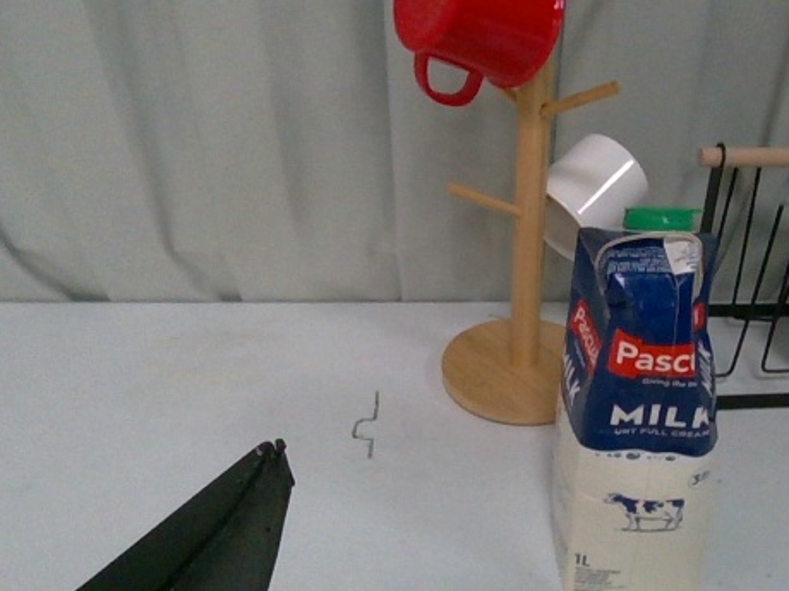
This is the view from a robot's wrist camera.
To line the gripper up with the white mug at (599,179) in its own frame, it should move 0.063 m right and 0.088 m down.
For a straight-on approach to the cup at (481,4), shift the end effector 0.015 m left and 0.030 m up.
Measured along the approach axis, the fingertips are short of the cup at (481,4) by 0.289 m.
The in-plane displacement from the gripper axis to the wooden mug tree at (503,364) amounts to 0.001 m left and 0.232 m down.
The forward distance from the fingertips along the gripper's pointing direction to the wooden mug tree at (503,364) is 0.354 m.
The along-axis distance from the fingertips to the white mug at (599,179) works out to 0.364 m.
